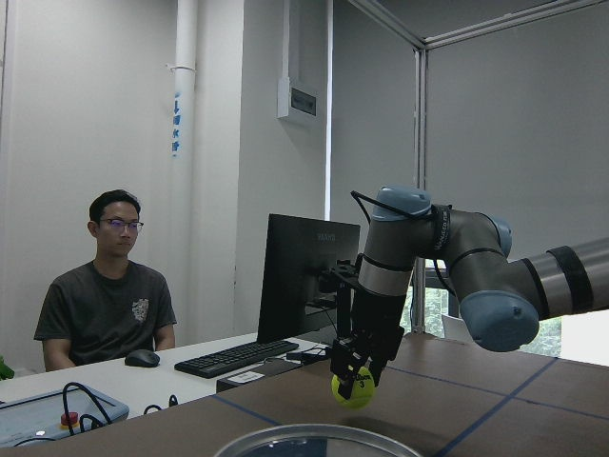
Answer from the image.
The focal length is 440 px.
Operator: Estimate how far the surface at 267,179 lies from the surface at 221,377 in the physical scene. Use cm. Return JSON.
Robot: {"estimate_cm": 152}
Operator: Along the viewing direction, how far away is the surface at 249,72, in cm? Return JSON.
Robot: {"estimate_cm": 245}
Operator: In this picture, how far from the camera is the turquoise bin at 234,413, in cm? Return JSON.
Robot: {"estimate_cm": null}
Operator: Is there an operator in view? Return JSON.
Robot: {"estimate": true}
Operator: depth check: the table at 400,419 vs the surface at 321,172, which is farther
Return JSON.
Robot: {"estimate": "surface at 321,172"}
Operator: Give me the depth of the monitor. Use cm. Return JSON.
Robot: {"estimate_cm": 118}
